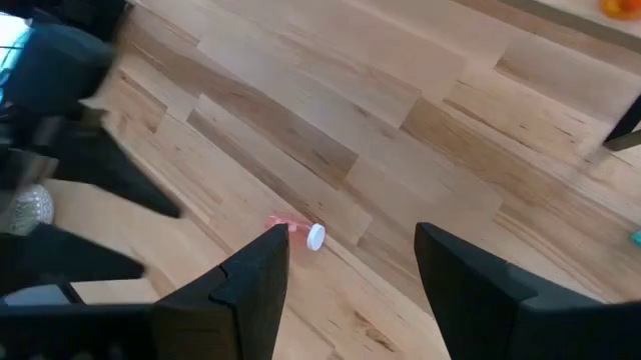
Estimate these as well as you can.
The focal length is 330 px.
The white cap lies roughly 0.232m from the fingertips.
